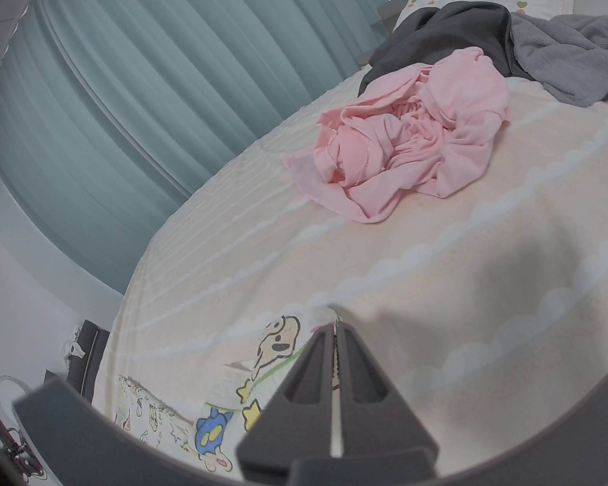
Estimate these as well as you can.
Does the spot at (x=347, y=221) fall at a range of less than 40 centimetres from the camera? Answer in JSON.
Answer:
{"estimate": true}
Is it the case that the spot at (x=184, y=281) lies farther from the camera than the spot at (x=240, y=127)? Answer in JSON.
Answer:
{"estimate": false}
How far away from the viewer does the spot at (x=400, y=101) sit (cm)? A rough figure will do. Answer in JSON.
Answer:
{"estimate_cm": 17}
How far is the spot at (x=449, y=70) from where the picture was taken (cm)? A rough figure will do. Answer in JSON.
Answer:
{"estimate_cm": 12}
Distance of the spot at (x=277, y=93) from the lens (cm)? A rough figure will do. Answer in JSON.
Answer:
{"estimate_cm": 91}
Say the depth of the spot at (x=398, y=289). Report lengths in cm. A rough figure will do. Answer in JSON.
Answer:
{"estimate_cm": 12}
